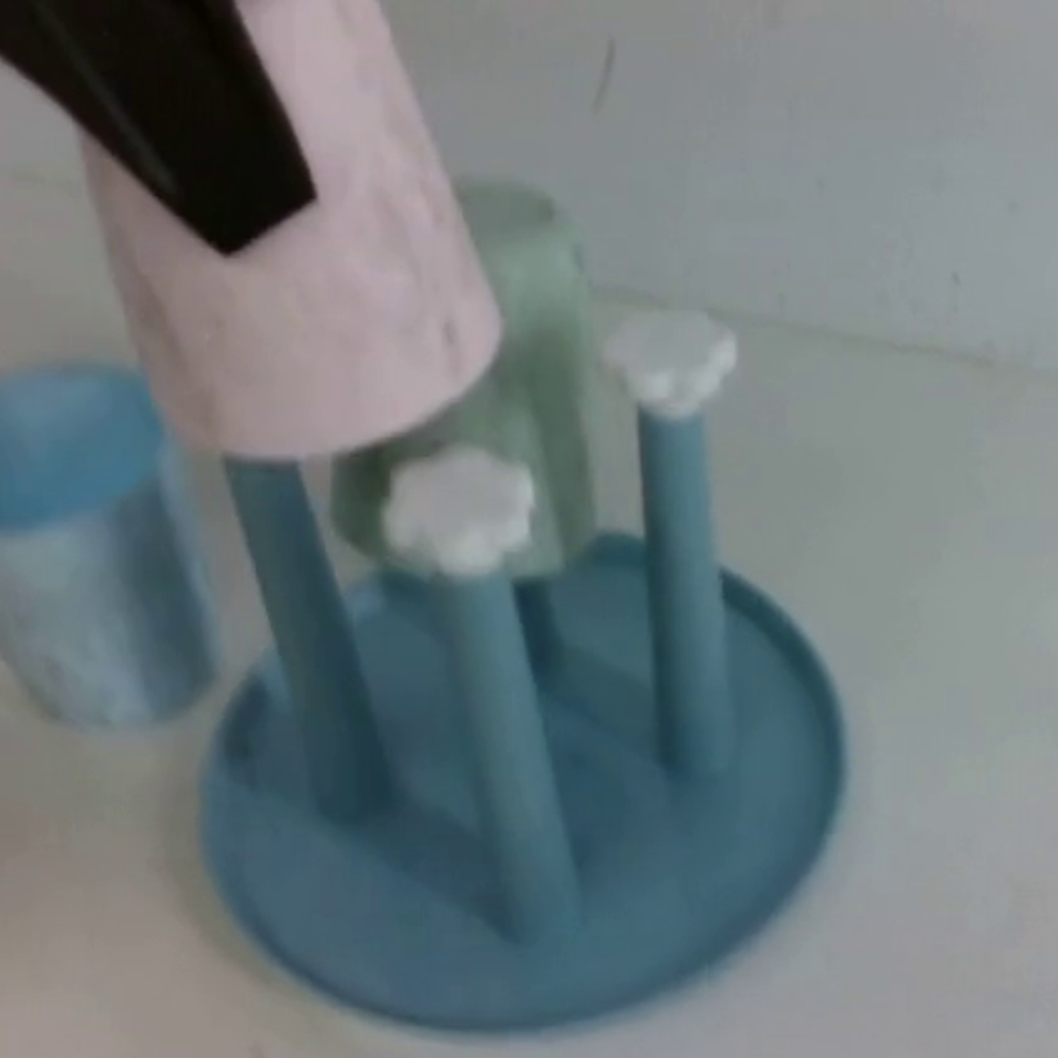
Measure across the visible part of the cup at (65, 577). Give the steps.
Real span ≈ 10.9 cm
Edges: (19, 371), (99, 725)
Apparent span = √((99 − 19)² + (725 − 371)²) = 363 px
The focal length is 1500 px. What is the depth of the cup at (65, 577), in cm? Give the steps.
Depth = focal length × real span / apparent span = 1500 × 10.9 / 363 = 45.0 cm
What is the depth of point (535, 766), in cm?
36.8
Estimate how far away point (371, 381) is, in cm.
27.9
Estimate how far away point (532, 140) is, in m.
0.598
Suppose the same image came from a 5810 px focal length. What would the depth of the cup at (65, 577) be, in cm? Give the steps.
Depth = focal length × real span / apparent span = 5810 × 10.9 / 363 = 174.5 cm
